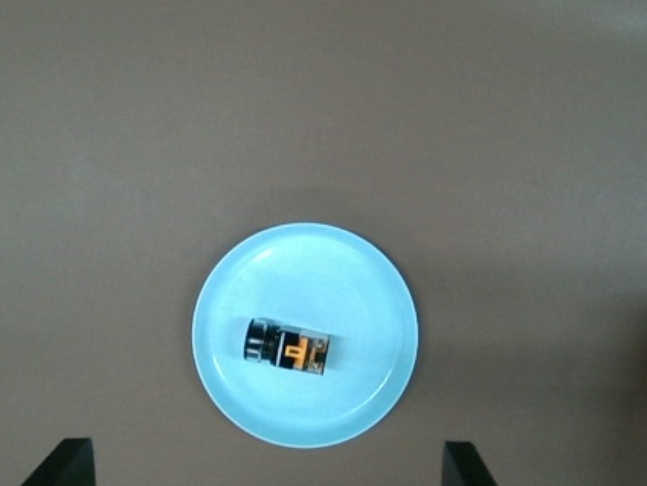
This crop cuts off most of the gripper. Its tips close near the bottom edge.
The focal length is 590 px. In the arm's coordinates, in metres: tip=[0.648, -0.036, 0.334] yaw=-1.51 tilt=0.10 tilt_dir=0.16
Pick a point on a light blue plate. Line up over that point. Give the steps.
Light blue plate: at (302, 274)
Going straight down, the gripper lands at: (298, 334)
Gap right in the picture ≈ 0.004 m
Gap up in the picture ≈ 0.047 m
Picture right, in the arm's axes = (cos(yaw), sin(yaw)) = (cos(-1.51), sin(-1.51)) = (0.061, -0.998)
Picture up, in the arm's axes = (-sin(yaw), cos(yaw)) = (0.998, 0.061)
Move = gap right * picture right + gap up * picture up = 0.004 * (0.061, -0.998) + 0.047 * (0.998, 0.061) = (0.047, -0.001) m
New position = tip + move = (0.648, -0.036) + (0.047, -0.001) = (0.695, -0.037) m
Length of the move = sqrt(0.047^2 + (-0.001)^2) = 0.047 m
Already lined up (within 0.02 m)? 0.047 >= 0.02, so no
